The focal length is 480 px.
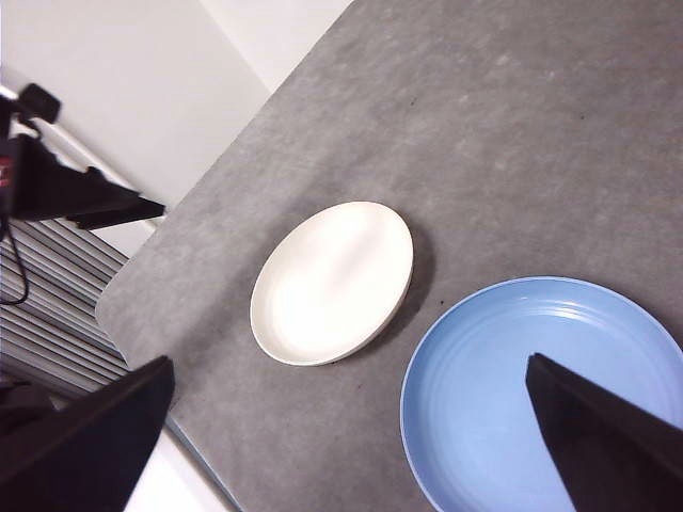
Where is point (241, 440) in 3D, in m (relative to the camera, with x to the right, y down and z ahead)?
(-0.107, 0.183, 0.477)

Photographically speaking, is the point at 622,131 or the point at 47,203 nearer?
the point at 47,203

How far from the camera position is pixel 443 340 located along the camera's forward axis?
1.311 feet

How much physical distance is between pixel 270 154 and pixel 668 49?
0.53 meters

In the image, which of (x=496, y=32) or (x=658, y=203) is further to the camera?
(x=496, y=32)

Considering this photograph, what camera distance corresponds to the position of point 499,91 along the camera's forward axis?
571mm

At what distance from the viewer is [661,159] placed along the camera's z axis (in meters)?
0.42

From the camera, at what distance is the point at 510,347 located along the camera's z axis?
380mm

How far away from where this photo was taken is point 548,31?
0.59 meters

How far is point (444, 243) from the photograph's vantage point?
48.7 cm

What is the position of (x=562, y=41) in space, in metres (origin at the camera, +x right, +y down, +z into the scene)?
(0.248, -0.250, 0.564)

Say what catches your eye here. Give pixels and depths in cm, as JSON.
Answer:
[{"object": "blue plate", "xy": [486, 384], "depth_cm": 37.4}, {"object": "white plate", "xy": [332, 281], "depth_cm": 53.1}]

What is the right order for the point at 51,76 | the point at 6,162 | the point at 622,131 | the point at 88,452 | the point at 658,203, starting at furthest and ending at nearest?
the point at 51,76 > the point at 622,131 > the point at 658,203 > the point at 6,162 > the point at 88,452

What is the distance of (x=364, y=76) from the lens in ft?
2.47

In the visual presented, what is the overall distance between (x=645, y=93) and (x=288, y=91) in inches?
22.56

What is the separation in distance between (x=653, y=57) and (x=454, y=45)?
0.871ft

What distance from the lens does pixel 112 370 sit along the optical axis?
138.1cm

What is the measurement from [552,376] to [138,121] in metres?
1.46
